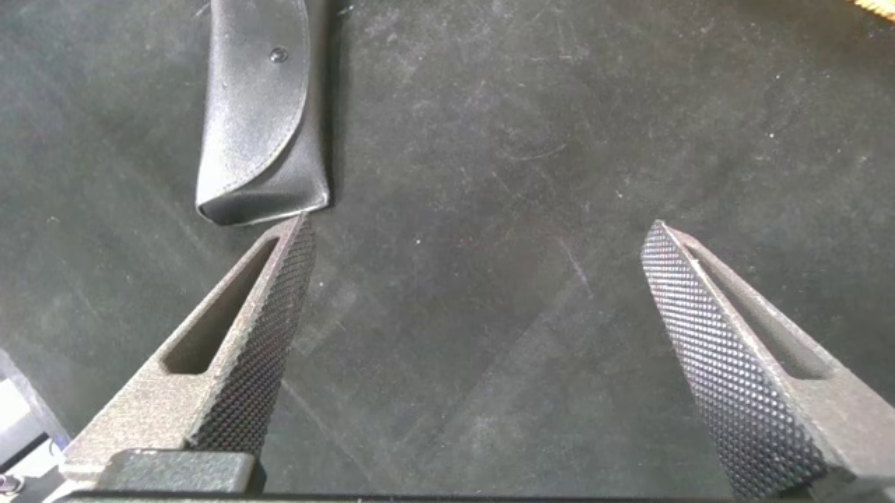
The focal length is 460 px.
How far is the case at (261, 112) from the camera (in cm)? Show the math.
True size ~ 6.3 cm
Edges: (206, 112), (320, 112)
Size in pixels = 320 - 206 = 114 px
Distance from the camera = focal length * true size / size in pixels = 460 * 6.3 / 114 = 25.4 cm
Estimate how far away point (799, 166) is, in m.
0.213
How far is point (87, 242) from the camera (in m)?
0.300
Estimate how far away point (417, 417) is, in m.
0.235
